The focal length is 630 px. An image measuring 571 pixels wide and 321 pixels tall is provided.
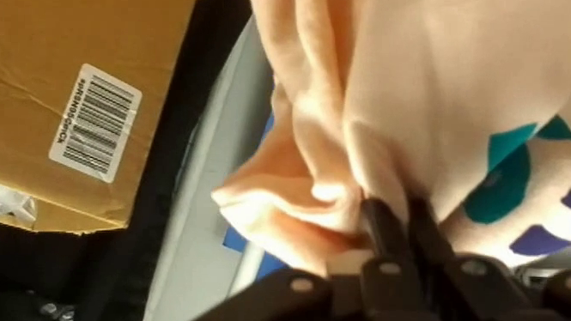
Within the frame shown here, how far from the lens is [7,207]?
0.585 meters

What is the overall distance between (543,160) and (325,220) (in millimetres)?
61

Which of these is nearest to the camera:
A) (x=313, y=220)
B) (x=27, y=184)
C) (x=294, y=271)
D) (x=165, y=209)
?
(x=294, y=271)

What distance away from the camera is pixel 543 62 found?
163mm

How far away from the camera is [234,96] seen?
140.1 centimetres

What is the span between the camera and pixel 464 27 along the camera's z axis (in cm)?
16.4

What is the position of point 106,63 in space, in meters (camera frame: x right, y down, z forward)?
(-0.134, -0.072, 0.469)

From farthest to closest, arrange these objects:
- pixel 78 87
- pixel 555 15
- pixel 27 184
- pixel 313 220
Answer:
pixel 78 87 > pixel 27 184 > pixel 313 220 > pixel 555 15

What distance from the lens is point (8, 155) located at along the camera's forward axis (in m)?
0.416

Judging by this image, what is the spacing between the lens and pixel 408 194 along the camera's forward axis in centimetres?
16.3

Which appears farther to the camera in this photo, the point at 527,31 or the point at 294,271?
the point at 527,31

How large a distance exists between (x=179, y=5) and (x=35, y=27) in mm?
122

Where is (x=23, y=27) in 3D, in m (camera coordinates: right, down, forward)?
(-0.181, -0.092, 0.433)

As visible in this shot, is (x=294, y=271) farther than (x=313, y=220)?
No

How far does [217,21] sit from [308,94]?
810 mm

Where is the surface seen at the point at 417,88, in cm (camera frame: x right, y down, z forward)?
(3.5, -1.9, 16.7)

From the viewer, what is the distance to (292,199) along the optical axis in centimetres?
18.7

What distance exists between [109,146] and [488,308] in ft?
1.285

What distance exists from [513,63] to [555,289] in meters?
0.066

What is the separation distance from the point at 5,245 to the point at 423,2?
2.417 ft

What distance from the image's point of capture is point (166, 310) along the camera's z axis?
109.2cm

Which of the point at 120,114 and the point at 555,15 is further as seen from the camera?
the point at 120,114

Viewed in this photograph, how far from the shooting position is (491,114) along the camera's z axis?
163 mm
